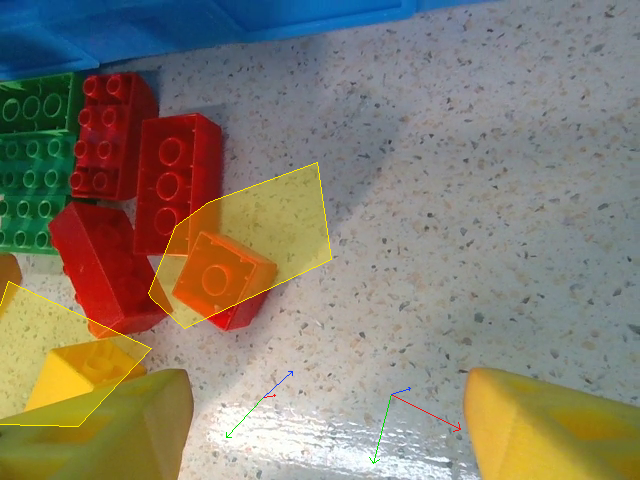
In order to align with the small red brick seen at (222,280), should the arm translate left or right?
Left.

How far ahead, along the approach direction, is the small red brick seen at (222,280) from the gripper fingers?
Approximately 72 mm.

